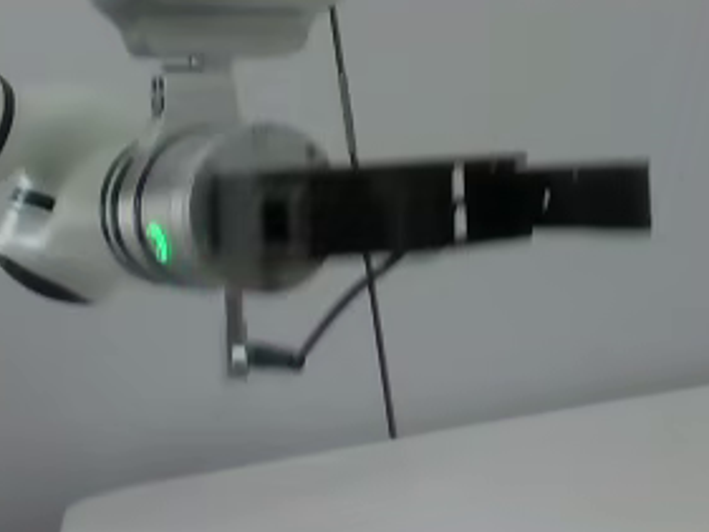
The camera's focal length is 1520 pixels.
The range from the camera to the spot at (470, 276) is 91.4 centimetres.
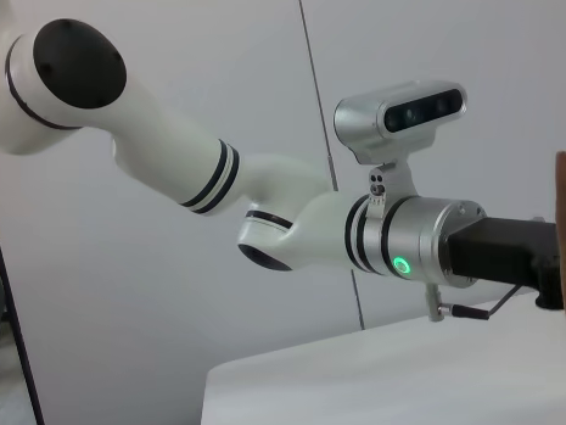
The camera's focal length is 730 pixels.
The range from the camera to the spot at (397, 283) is 90.7 centimetres.
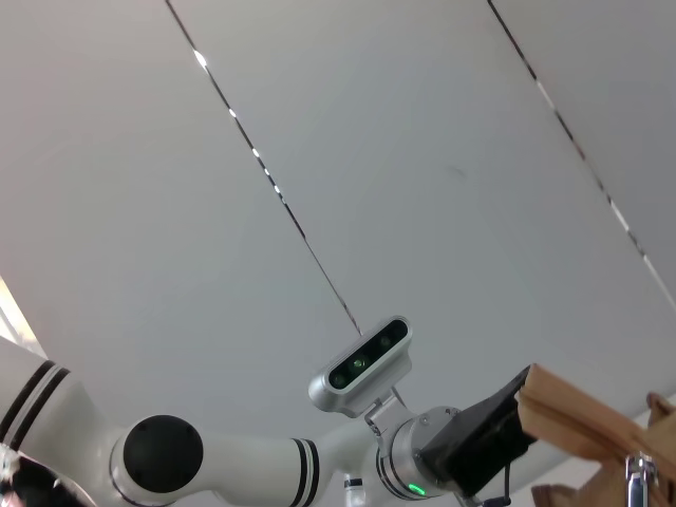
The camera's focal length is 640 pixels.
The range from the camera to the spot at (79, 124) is 90.8 centimetres.
